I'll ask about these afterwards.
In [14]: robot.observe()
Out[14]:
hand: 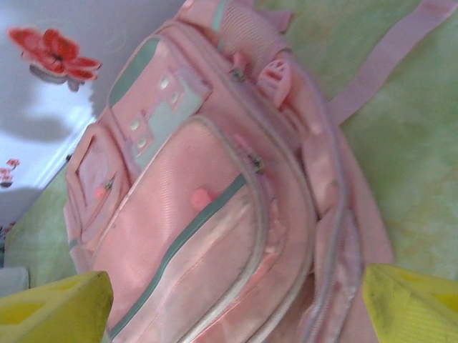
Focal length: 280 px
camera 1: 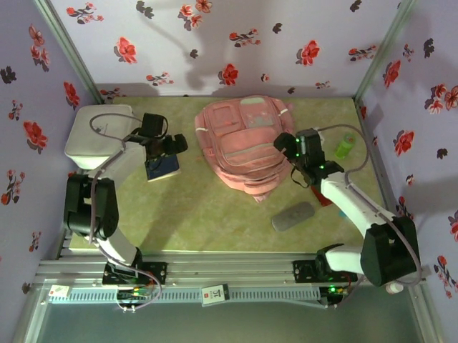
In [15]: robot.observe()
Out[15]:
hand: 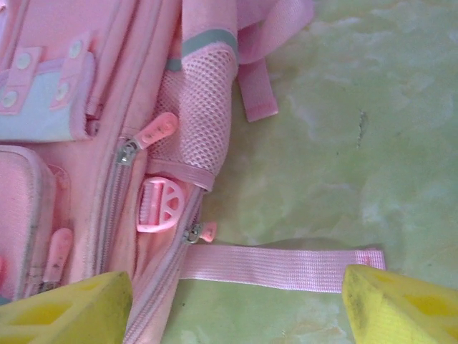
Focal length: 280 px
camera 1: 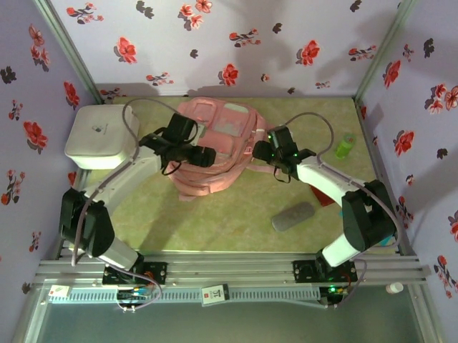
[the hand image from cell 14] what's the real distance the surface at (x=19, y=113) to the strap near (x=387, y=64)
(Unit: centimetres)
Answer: Around 53.6 centimeters.
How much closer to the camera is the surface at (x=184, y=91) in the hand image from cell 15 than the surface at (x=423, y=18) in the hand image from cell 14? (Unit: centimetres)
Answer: 4.5 centimeters.
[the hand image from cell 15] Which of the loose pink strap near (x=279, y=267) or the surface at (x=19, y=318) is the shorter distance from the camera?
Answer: The surface at (x=19, y=318).
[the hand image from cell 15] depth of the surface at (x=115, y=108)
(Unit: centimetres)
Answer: Around 17.6 centimeters.
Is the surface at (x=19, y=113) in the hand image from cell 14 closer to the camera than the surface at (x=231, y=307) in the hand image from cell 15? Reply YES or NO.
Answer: NO.
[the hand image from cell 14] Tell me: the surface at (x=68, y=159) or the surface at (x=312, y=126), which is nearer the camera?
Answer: The surface at (x=312, y=126).
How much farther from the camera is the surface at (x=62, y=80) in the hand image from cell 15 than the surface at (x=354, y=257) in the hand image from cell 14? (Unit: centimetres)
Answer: 2.8 centimeters.
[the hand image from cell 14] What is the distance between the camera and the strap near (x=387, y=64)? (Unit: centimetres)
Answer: Around 23.3 centimeters.
